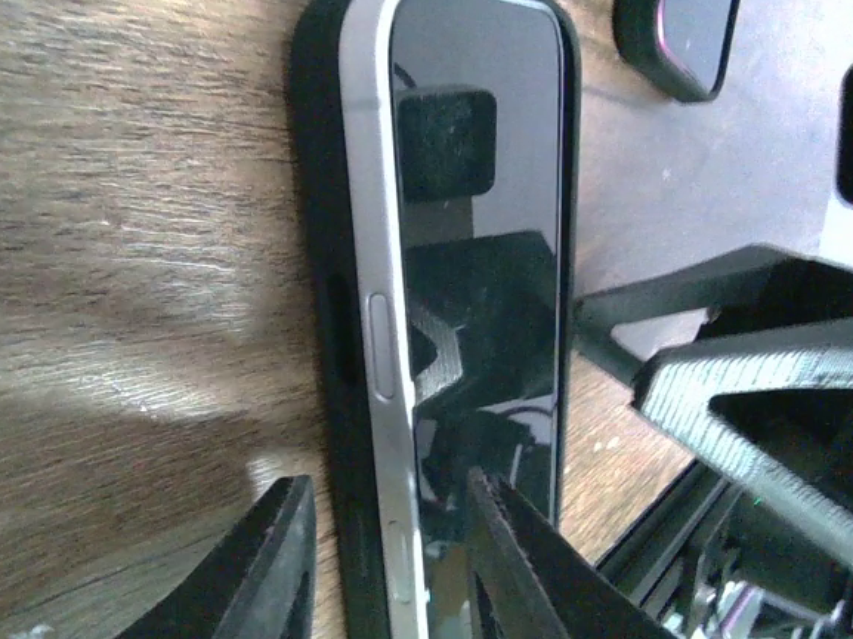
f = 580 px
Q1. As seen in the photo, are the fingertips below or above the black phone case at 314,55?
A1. Below

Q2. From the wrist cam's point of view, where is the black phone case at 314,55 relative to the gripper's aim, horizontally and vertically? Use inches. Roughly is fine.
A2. Left 0 inches / up 3 inches

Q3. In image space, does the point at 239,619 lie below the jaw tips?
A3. Yes

